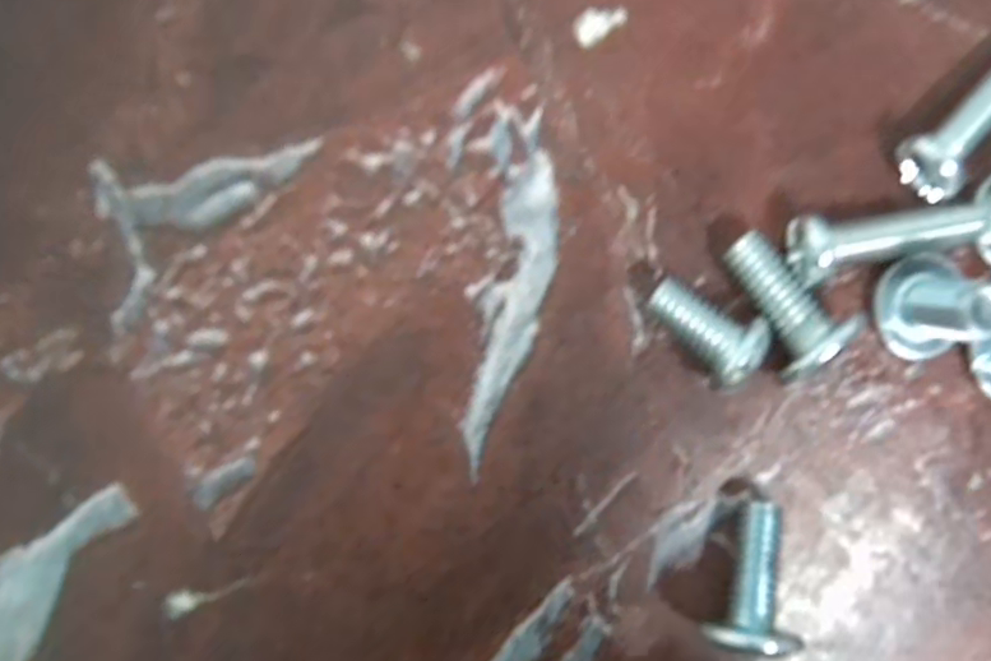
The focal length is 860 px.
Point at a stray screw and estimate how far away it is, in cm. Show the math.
Position in the image: (735, 345)
Edges: (669, 276), (756, 370)
Span in pixels = √((756 - 669)² + (370 - 276)²) = 128 px
Real span ≈ 1.3 cm
Distance from the camera = focal length × real span / span in pixels = 860 × 1.3 / 128 = 8.7 cm
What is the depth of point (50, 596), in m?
0.09
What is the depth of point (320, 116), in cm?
9.2
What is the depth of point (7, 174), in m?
0.09
